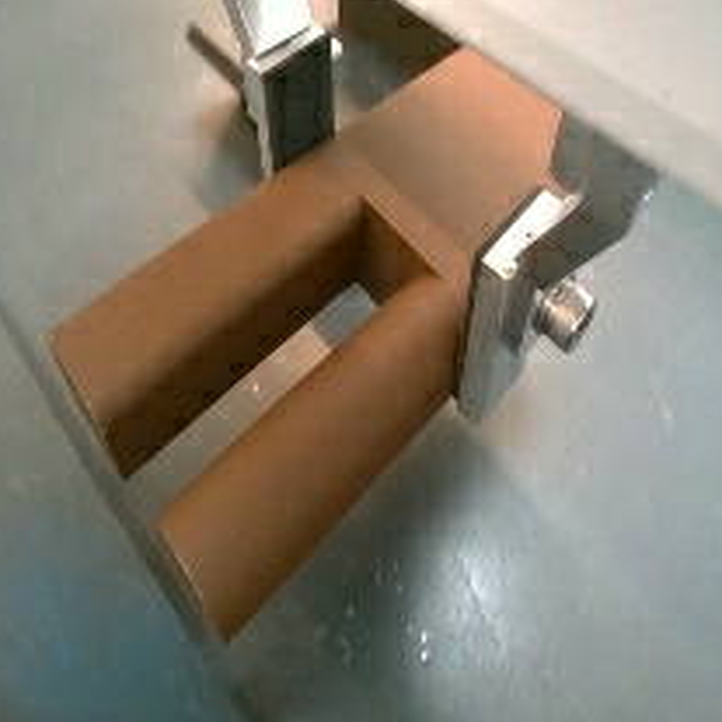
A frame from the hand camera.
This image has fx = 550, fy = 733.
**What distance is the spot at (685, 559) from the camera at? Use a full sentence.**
The spot at (685, 559) sits 186 mm from the camera.

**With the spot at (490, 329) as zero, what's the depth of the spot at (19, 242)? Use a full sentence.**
Along the optical axis, the spot at (19, 242) is offset behind the spot at (490, 329) by 119 mm.

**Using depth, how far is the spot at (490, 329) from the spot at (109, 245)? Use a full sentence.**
The spot at (490, 329) and the spot at (109, 245) sit about 187 mm from each other.

